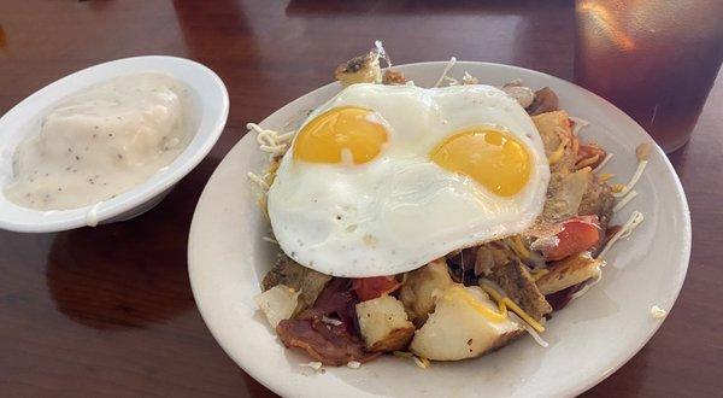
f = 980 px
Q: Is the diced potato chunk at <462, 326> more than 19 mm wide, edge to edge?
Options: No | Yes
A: Yes
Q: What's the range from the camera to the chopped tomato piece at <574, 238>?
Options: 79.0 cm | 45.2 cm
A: 45.2 cm
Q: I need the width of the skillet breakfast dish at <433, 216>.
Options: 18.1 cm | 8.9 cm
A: 18.1 cm
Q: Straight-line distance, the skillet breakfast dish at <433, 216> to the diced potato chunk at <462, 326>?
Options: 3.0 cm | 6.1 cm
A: 6.1 cm
